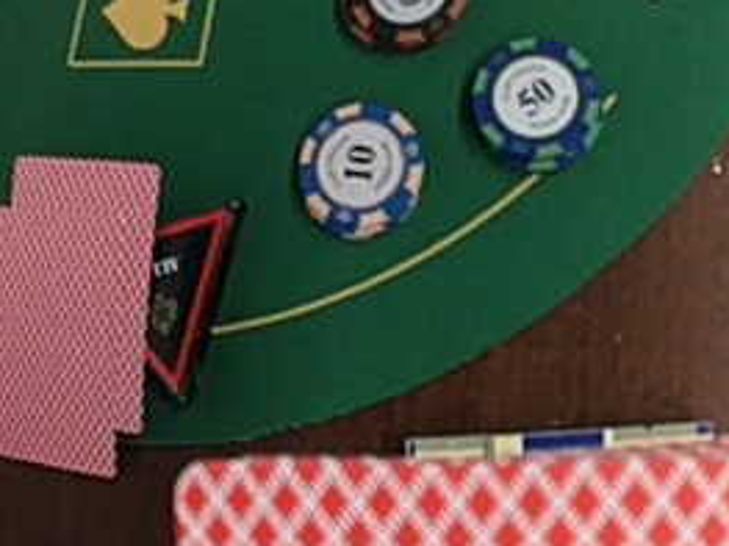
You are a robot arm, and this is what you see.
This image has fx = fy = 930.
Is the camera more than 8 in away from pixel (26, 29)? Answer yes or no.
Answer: yes
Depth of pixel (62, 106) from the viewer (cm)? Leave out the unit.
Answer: 33.2
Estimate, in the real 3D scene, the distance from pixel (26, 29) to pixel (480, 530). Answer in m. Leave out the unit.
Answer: 0.327
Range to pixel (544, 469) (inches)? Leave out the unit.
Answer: 2.6
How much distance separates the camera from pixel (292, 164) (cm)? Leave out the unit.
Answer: 30.9
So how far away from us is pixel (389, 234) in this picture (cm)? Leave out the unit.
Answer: 29.9
